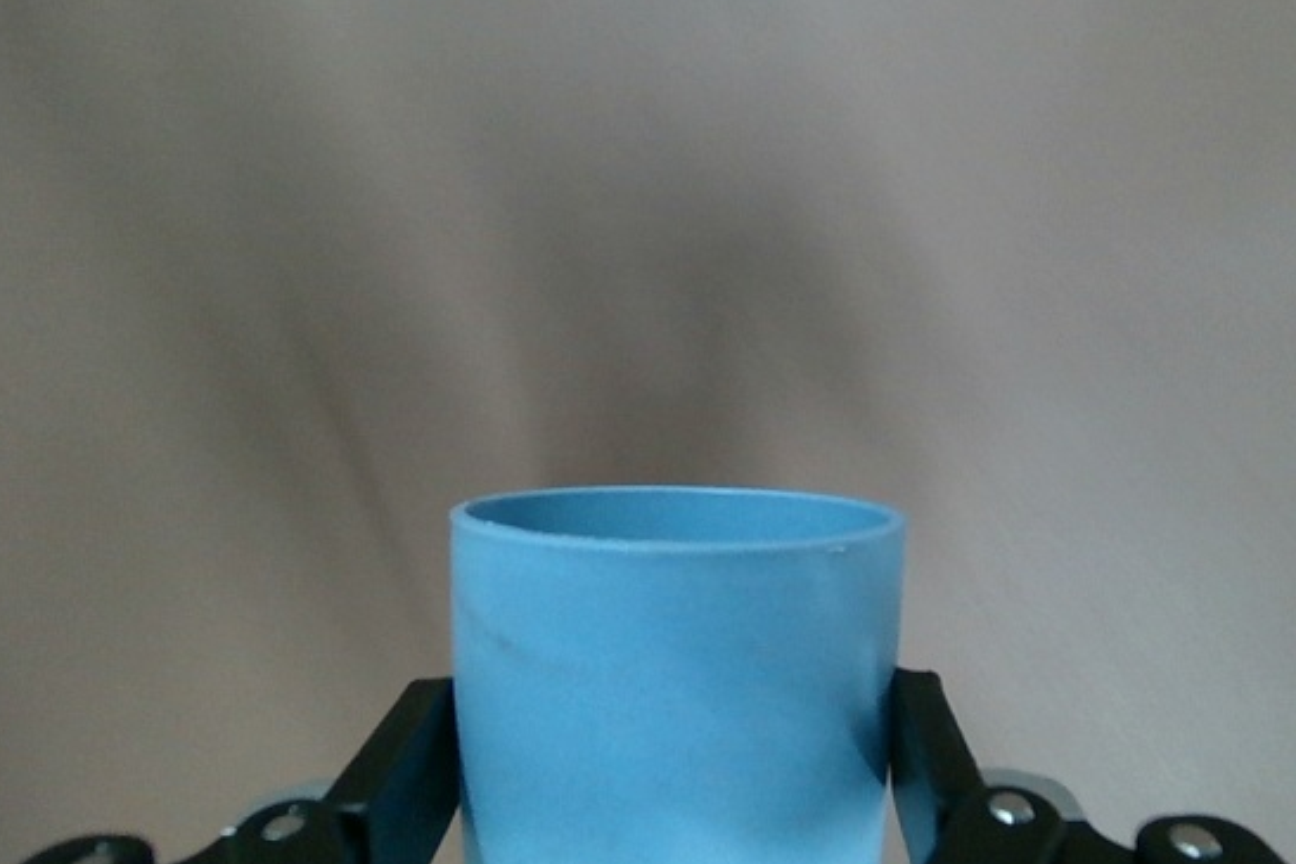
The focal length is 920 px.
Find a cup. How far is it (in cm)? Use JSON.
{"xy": [674, 652], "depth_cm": 12.5}
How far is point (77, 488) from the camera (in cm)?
36.3
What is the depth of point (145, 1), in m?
0.355
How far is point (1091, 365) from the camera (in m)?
0.295
